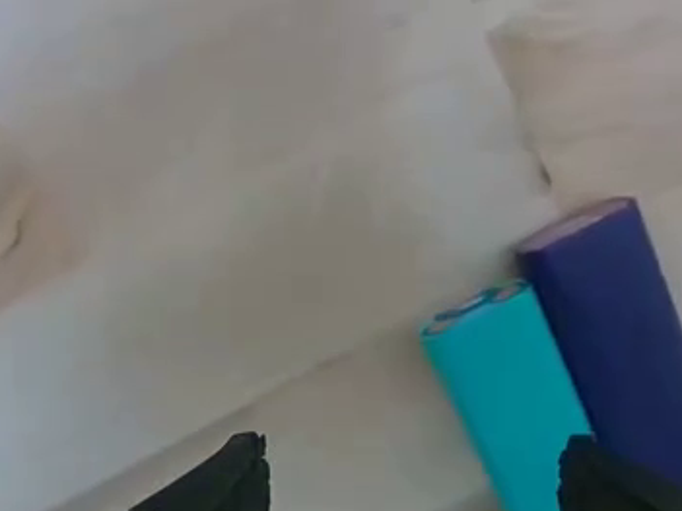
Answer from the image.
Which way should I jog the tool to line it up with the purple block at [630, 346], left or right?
Right.
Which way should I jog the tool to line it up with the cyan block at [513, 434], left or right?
Right.
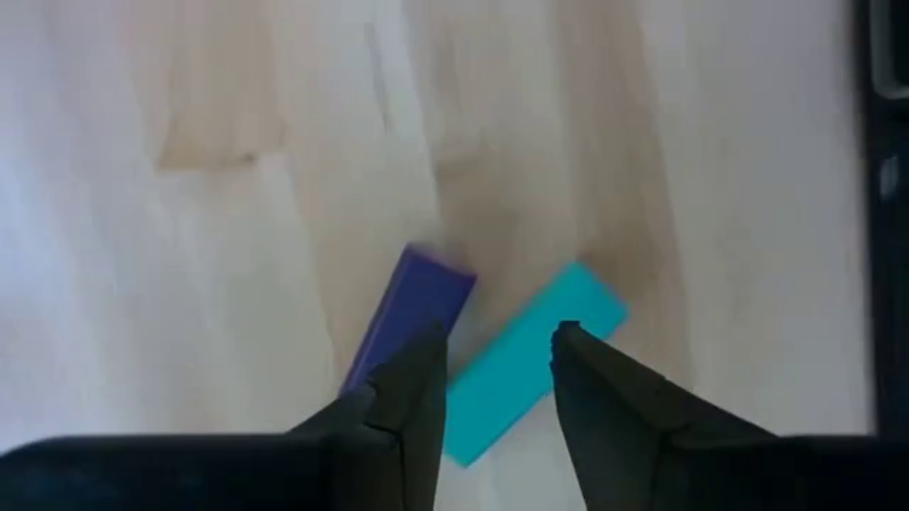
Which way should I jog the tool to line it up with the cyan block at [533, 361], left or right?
Right.
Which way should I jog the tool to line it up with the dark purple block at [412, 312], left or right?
Left.
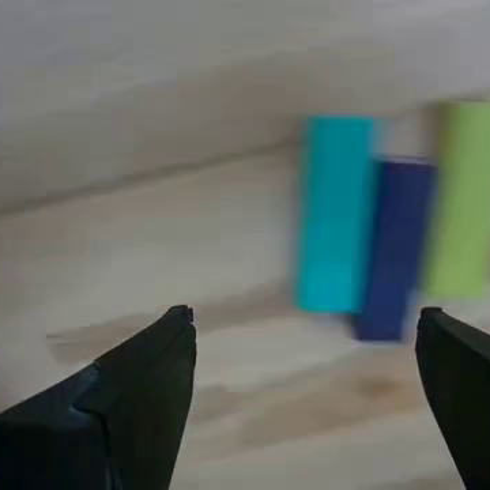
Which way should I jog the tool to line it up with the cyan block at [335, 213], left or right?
Right.
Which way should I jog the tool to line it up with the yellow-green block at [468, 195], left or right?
Right.
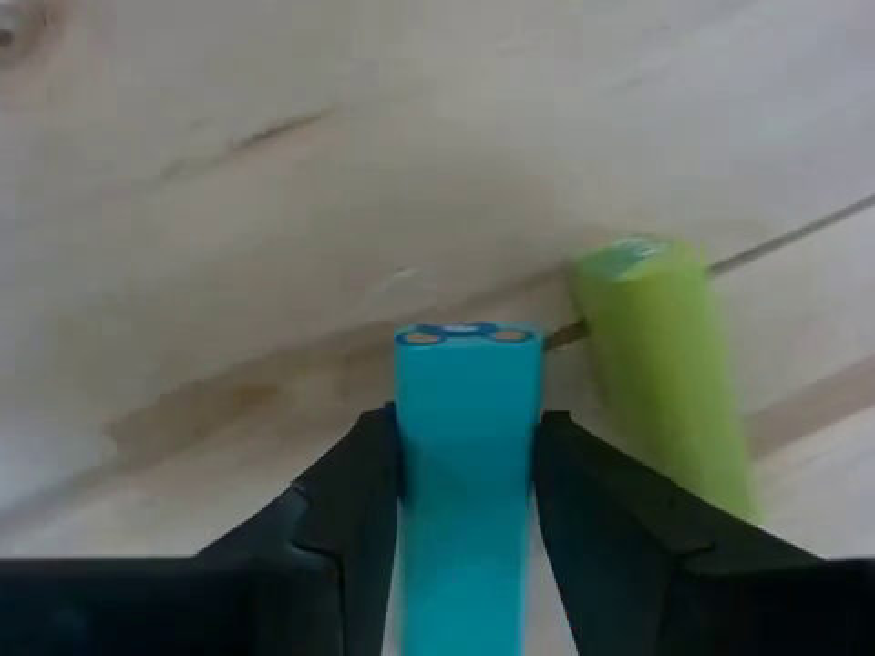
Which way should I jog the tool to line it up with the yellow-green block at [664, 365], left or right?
Right.
